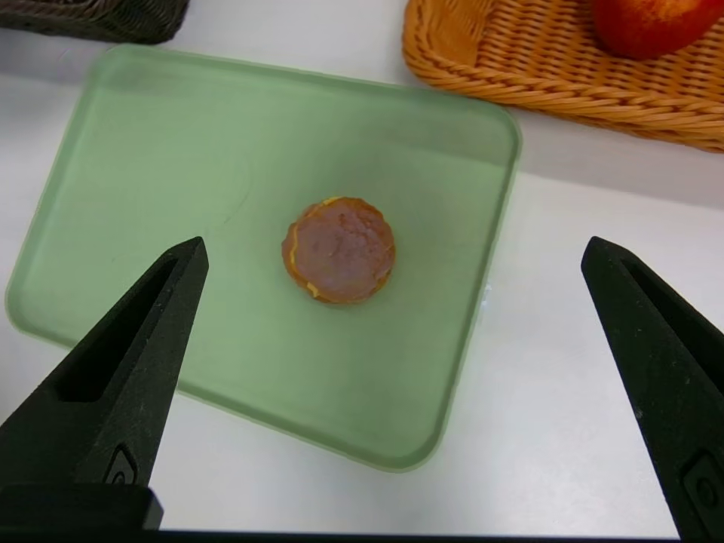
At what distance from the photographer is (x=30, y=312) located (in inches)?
16.36

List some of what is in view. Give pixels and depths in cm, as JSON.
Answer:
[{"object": "orange basket", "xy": [618, 105], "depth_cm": 26.4}]

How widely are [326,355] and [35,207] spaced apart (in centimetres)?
30.7

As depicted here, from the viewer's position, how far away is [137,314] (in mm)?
91

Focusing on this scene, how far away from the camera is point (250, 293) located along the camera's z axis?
378 mm

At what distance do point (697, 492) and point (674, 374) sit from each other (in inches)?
0.73

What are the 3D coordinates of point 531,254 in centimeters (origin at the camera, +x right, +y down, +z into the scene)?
(11.8, -1.2, 34.5)

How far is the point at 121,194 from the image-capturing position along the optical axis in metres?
0.420

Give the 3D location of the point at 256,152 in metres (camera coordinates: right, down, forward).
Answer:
(-0.087, -0.098, 0.401)

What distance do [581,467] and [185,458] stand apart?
0.915 ft

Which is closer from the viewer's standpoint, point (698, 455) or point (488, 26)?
point (698, 455)

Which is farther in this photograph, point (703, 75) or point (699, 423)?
point (703, 75)

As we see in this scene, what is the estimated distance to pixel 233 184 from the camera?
40.0cm

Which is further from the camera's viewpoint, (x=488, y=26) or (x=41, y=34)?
(x=41, y=34)

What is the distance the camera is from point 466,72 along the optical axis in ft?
0.934

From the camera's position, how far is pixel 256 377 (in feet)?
1.197

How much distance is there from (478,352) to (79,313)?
0.326 m

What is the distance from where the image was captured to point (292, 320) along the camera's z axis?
36.7cm
